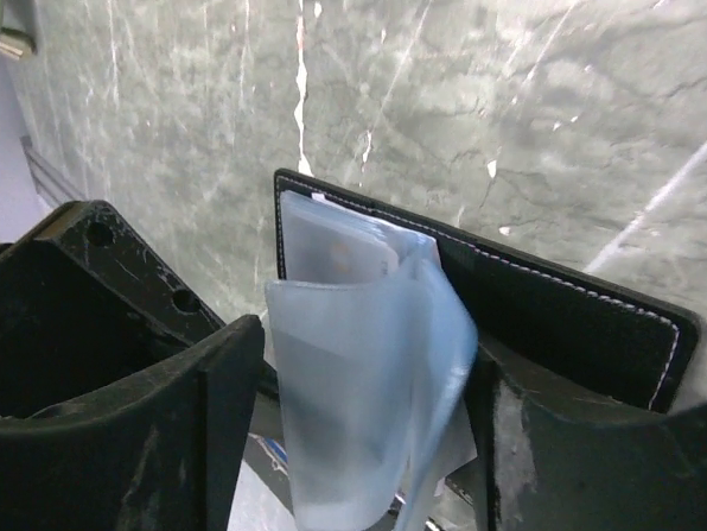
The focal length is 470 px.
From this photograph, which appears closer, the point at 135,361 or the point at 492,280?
the point at 492,280

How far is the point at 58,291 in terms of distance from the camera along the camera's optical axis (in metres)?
0.14

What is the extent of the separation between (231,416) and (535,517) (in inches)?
2.78

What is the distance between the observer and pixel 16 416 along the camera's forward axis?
136 mm

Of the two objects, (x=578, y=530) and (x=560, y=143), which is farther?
(x=560, y=143)

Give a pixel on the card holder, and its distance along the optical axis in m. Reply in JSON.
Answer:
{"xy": [566, 302], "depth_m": 0.119}

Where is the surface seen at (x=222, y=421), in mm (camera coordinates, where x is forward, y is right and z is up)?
(105, -29, -35)

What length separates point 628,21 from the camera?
0.305 feet

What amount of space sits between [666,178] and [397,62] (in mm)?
80

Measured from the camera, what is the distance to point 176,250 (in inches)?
12.91

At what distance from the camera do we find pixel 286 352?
143 mm

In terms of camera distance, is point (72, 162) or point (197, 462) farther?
point (72, 162)

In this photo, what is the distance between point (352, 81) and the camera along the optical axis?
15.4 cm

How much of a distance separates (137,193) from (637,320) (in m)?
0.34

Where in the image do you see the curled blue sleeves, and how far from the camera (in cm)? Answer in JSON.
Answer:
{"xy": [364, 463], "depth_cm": 15.1}

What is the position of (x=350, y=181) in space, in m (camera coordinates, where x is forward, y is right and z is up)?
(0.172, -0.001, 0.031)

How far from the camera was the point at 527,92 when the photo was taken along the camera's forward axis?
0.11 meters

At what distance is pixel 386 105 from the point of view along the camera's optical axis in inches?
5.79

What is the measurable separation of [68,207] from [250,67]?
9.1 cm
